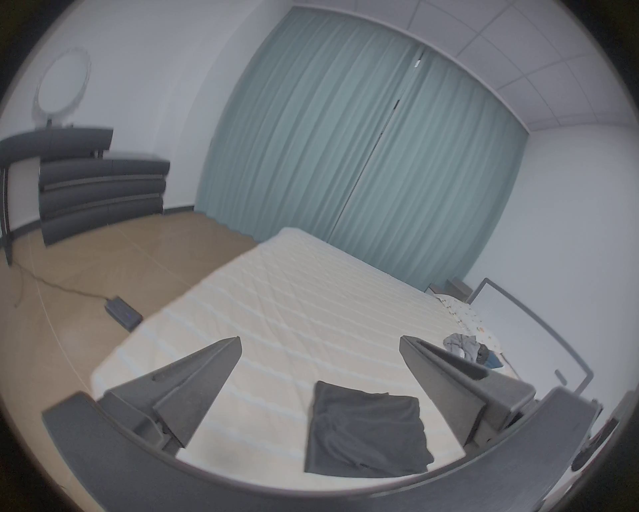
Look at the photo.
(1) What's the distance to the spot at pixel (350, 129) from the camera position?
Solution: about 4.5 ft
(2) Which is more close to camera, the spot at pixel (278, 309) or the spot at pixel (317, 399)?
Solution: the spot at pixel (317, 399)
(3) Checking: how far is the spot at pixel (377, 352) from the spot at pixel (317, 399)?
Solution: about 1.0 ft
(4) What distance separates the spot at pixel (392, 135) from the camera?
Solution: about 4.4 ft
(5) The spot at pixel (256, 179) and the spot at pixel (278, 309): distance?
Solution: about 5.1 ft
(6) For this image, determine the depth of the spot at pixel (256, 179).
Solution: about 5.3 ft
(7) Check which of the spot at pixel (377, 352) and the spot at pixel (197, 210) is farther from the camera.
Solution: the spot at pixel (197, 210)
